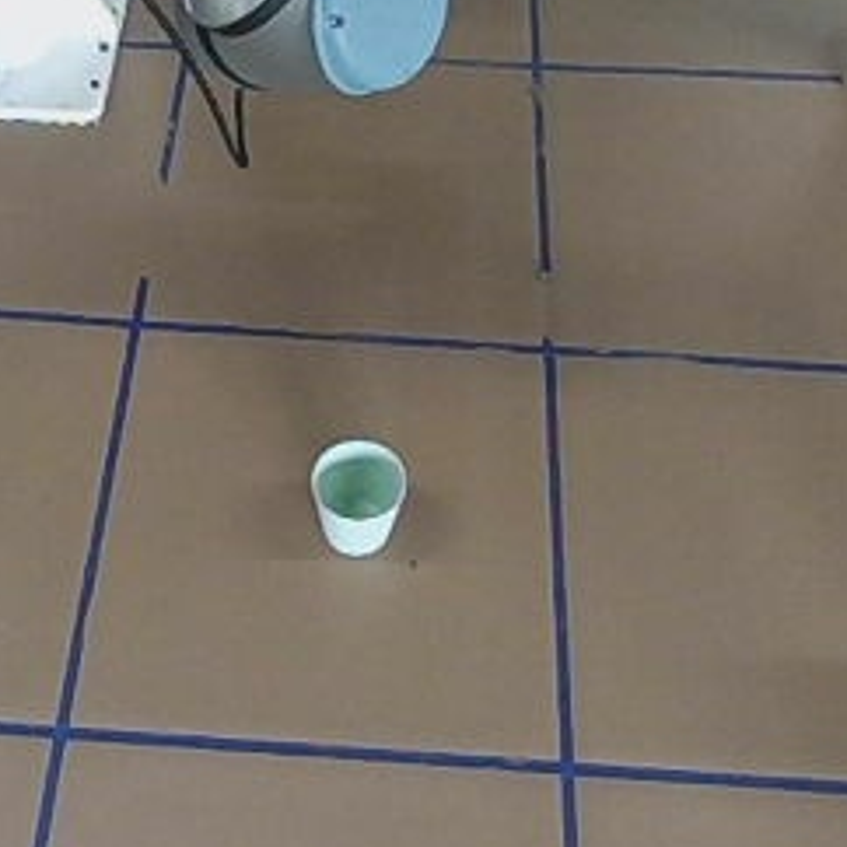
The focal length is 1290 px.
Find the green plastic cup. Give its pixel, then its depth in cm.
(358, 484), 112.2 cm
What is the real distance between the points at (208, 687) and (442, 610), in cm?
20.5
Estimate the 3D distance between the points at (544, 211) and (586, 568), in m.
0.408
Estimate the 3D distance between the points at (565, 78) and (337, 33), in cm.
74.0
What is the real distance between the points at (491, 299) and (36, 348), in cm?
44.3
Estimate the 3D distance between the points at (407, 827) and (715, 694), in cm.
27.3
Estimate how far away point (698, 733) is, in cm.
102.3
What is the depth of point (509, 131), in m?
1.396
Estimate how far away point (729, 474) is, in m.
1.158
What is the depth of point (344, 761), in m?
1.006
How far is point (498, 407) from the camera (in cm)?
119.7
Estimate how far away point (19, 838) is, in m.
0.976
